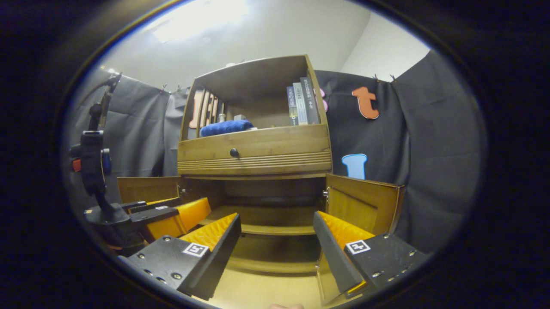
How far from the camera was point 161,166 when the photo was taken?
2.189ft

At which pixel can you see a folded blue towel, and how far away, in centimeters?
(225, 128), 44.1 centimeters

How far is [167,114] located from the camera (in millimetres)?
748

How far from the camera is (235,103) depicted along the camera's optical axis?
831 mm

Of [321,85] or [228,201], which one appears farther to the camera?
[321,85]

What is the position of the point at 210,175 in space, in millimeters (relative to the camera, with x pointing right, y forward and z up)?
(-212, 415, -66)

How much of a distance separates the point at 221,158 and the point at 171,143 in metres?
0.624

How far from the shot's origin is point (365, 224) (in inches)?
5.94

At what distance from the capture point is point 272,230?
16.45 inches

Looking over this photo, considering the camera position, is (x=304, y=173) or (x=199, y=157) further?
(x=199, y=157)

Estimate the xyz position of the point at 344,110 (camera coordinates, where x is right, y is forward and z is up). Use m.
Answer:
(0.454, 0.767, 0.353)

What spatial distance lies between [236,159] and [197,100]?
826 mm

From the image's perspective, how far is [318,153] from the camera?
0.357 meters

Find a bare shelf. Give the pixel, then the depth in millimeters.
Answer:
[262,219], 509 millimeters

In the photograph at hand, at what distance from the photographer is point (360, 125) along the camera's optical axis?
2.410 feet

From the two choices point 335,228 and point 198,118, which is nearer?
point 335,228

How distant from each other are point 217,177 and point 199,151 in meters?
0.122

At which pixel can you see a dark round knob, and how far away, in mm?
[234,152], 385 mm

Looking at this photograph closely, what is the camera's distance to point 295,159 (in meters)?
0.365

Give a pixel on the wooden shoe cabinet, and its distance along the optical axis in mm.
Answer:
(253, 148), 394 mm

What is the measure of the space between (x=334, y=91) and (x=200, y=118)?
2.886ft
